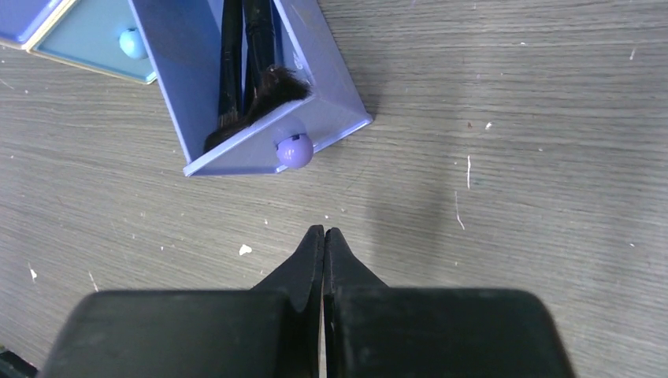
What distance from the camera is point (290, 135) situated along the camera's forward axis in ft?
0.536

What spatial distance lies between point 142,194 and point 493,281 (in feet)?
0.865

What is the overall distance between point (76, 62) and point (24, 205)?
23.0 cm

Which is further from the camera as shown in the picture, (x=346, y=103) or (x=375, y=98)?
(x=375, y=98)

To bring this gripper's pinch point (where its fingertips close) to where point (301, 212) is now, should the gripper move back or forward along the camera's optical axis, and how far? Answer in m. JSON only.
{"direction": "forward", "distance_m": 0.068}

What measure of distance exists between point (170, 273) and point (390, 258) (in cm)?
17.9

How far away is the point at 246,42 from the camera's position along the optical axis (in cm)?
19.2

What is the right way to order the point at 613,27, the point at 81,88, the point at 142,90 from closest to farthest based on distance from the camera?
1. the point at 613,27
2. the point at 142,90
3. the point at 81,88

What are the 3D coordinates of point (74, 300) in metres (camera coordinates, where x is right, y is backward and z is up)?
(-0.246, -0.324, -0.103)

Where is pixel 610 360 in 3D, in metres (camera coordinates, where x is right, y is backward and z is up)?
(0.128, -0.154, -0.076)

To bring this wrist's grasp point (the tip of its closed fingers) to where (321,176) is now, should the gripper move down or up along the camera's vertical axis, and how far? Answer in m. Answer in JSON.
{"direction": "up", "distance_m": 0.028}

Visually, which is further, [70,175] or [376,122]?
[70,175]

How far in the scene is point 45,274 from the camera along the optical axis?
34.3 cm

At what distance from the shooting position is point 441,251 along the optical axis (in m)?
0.183

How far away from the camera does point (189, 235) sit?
258mm

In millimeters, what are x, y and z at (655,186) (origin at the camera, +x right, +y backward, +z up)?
(141, -145, 3)

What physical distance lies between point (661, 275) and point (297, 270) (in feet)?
0.530

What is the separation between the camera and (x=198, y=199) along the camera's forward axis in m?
0.253

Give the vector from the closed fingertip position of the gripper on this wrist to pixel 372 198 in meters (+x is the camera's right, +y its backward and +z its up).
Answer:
(0.028, -0.049, 0.015)

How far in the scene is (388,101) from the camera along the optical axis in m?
0.192

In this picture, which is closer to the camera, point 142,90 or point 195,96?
point 195,96

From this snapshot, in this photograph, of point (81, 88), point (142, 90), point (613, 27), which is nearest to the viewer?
point (613, 27)

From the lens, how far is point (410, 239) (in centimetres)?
19.0

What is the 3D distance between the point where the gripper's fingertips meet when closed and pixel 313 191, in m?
0.067

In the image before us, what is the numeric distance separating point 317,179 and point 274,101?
0.292 feet

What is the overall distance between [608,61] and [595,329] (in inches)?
4.81

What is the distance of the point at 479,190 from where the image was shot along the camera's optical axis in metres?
0.174
